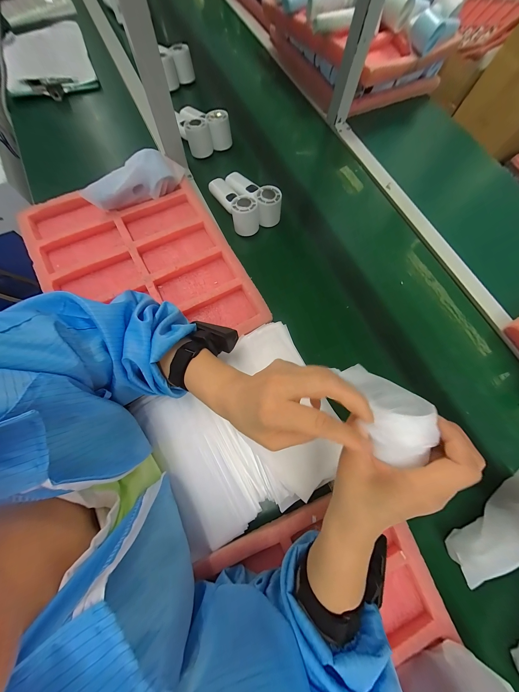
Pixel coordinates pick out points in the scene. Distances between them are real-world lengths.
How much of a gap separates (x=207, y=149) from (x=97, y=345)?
0.553 metres

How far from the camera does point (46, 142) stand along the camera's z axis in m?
0.586

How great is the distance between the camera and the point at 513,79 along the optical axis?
122.4cm

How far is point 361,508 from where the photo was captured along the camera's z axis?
190 mm

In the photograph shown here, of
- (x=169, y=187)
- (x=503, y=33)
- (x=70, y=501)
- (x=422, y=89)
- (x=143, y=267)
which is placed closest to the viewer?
(x=70, y=501)

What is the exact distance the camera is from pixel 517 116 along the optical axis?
126.4cm

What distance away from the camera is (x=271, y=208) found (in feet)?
1.485

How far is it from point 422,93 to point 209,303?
88.7 centimetres

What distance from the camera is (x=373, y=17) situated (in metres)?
0.440

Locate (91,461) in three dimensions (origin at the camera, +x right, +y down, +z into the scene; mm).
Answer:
(-166, 114, 220)

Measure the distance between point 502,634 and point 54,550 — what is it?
0.584m

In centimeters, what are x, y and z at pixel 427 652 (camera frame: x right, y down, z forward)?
(20.7, 37.7, 27.3)

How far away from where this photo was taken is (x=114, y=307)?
0.885 feet

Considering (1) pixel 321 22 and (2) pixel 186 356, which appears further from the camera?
(1) pixel 321 22

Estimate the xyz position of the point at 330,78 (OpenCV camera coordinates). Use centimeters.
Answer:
(18.5, -69.8, 58.1)

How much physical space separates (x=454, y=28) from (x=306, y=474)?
3.462 ft

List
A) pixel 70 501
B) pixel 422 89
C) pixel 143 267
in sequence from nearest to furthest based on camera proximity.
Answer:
pixel 70 501 → pixel 143 267 → pixel 422 89

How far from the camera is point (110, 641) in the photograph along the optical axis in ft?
0.438

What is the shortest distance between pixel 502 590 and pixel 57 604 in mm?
583

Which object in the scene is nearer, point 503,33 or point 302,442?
point 302,442

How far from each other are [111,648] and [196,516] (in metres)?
0.206

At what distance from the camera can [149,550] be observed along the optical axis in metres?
0.214

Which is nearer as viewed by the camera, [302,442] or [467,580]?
[302,442]
